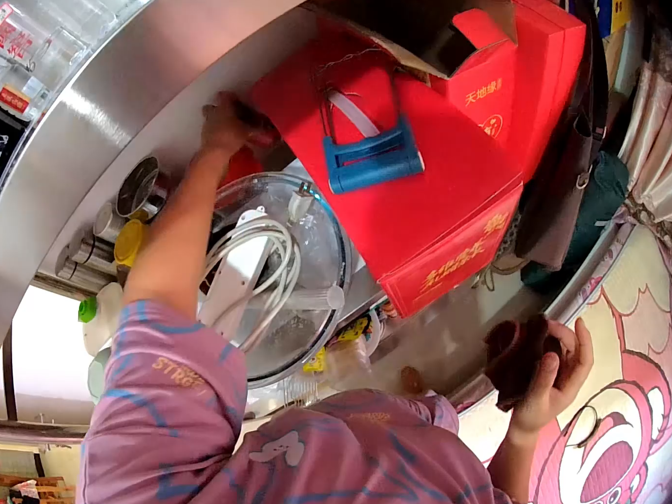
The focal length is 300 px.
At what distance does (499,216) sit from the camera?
0.806 ft

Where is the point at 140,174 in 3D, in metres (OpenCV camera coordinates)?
(-0.337, -0.144, 0.434)

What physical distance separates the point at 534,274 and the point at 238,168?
4.222 feet

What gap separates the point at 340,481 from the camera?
0.596 feet

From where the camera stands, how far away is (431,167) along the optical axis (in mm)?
236

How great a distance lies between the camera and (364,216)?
246 mm

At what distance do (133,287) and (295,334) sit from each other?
10.07 inches

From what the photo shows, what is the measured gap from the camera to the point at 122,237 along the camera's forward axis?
0.41m

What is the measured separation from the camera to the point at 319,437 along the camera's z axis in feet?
0.77

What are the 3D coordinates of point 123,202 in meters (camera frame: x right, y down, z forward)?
(-0.376, -0.096, 0.434)

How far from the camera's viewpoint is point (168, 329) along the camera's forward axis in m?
0.23

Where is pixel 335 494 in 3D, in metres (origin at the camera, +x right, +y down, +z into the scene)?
(0.011, 0.175, 0.167)

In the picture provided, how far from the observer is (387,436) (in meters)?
0.28

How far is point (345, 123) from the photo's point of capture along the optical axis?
0.964 feet
